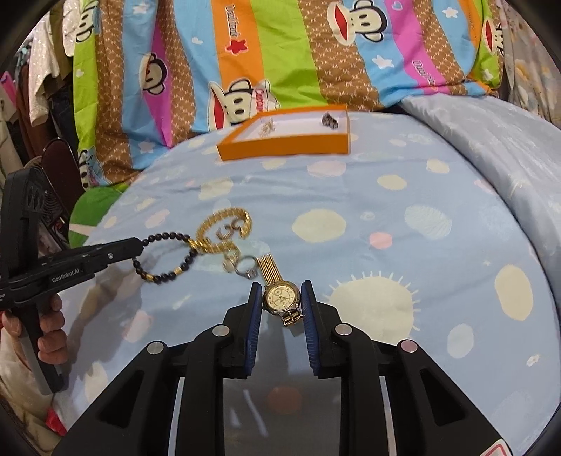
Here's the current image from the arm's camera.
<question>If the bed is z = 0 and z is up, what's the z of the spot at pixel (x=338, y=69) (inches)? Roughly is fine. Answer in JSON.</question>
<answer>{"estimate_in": 4}</answer>
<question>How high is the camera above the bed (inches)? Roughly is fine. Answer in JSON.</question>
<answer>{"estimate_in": 5}</answer>
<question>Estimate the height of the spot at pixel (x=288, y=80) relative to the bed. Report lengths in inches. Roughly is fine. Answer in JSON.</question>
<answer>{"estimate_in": 3}</answer>
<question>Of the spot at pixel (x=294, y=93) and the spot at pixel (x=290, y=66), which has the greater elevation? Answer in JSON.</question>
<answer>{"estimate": "spot at pixel (x=290, y=66)"}</answer>
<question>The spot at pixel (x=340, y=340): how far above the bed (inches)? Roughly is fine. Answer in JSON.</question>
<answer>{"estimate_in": 2}</answer>
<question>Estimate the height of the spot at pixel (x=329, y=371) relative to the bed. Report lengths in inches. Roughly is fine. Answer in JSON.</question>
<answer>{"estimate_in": 2}</answer>
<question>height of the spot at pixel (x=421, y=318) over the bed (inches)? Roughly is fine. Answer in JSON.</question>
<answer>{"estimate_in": 0}</answer>
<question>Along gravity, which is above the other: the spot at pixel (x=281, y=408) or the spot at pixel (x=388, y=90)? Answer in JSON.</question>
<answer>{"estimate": "spot at pixel (x=388, y=90)"}</answer>
